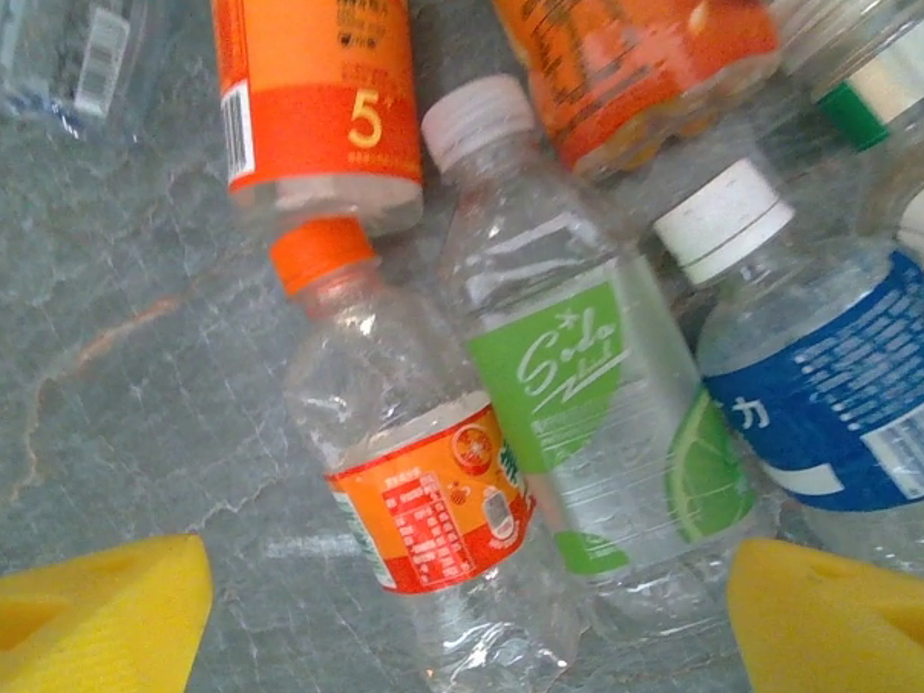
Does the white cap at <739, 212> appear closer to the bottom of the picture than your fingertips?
No.
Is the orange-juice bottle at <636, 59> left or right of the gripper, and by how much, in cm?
My estimate is 4 cm right.
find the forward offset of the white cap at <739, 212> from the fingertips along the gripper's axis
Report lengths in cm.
8 cm in the pointing direction.
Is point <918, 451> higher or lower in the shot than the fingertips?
Point <918, 451> is higher in the shot.
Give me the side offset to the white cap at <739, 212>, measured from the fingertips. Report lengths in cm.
7 cm right or so.
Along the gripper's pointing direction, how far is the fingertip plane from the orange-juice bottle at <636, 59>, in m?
Estimated 0.09 m.
